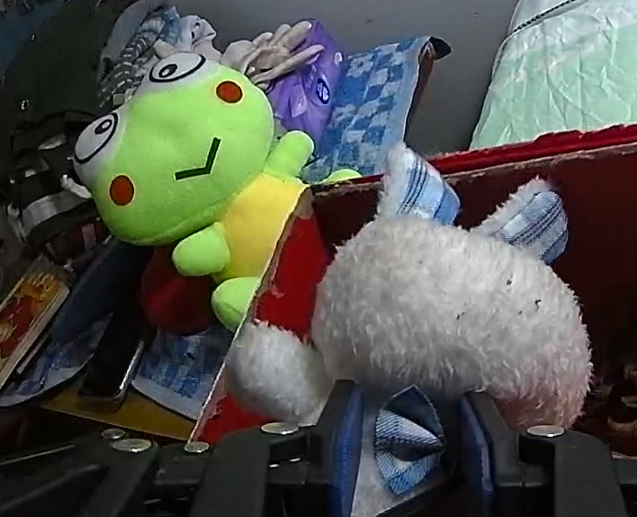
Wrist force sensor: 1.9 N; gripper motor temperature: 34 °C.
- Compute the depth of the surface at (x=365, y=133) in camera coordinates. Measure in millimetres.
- Around 562 millimeters.
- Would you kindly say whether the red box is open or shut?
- The red box is open at the top.
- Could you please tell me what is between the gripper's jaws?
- A fluffy white plush toy with a blue bow is between the gripper's jaws.
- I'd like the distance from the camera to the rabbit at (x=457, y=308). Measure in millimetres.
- Around 139 millimeters.
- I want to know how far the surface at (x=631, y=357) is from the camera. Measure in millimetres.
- Around 248 millimeters.
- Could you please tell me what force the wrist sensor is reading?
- The wrist force sensor is reading 1.9 N.
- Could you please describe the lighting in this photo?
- The lighting is rather dim, with the edges and lower part of the scene looking dark.
